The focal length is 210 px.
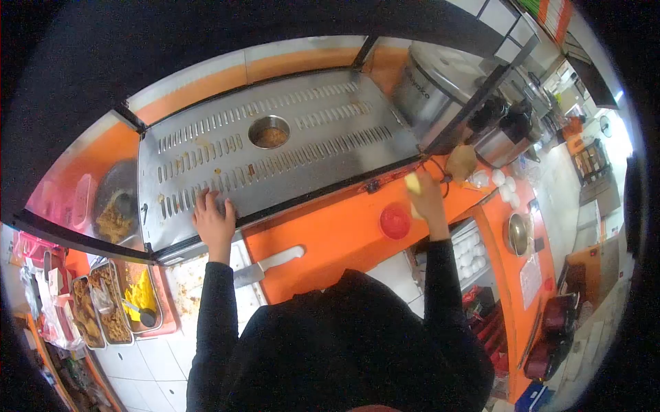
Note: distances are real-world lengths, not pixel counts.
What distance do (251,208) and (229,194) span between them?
0.07m

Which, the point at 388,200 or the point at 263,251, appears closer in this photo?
the point at 263,251

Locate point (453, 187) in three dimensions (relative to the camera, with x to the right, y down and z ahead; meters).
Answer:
(0.557, -0.071, 0.726)

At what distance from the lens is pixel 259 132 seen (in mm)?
561

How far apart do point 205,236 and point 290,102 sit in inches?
18.40

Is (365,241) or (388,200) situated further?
(388,200)

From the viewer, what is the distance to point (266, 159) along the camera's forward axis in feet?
1.75

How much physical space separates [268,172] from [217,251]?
23.2 cm

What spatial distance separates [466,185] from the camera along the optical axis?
720mm

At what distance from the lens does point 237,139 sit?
54.7cm

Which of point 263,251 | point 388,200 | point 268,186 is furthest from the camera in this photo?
point 388,200

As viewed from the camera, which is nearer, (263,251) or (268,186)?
(268,186)

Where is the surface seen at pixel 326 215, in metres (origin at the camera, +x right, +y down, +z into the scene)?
(0.029, 0.032, 0.654)

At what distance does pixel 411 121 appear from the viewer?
0.65 meters

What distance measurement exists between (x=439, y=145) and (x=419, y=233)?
0.964ft

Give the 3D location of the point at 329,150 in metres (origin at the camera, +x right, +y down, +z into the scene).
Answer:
(0.036, -0.147, 0.561)

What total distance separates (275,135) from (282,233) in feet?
0.91

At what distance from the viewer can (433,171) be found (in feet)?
2.43

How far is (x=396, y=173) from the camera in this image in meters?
0.60

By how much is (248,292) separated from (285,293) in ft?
0.34

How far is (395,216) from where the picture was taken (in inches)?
24.22

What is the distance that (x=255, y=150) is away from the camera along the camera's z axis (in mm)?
539

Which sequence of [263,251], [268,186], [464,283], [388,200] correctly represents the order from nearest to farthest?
[268,186], [263,251], [388,200], [464,283]
